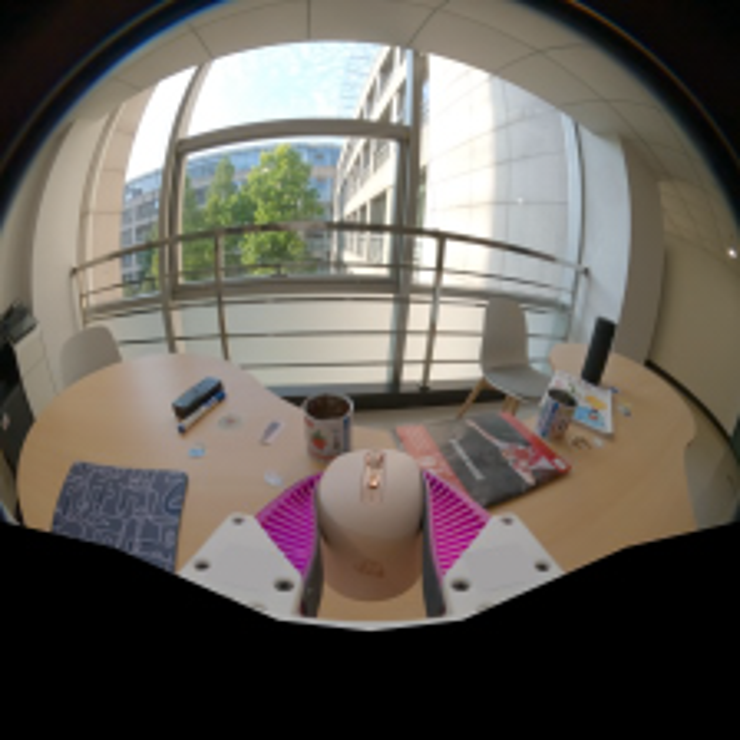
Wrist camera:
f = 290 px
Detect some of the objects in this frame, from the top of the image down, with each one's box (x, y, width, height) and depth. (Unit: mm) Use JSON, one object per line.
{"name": "gray chair", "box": [459, 297, 93, 119], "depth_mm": 1529}
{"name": "black cylindrical speaker", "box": [581, 317, 33, 70], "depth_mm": 673}
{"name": "colorful paper booklet", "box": [548, 370, 66, 66], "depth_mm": 588}
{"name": "metal tin can", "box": [535, 390, 43, 49], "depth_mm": 468}
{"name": "metal tin can", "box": [304, 393, 49, 66], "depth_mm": 456}
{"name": "colorful paper booklet", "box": [396, 413, 176, 92], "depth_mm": 447}

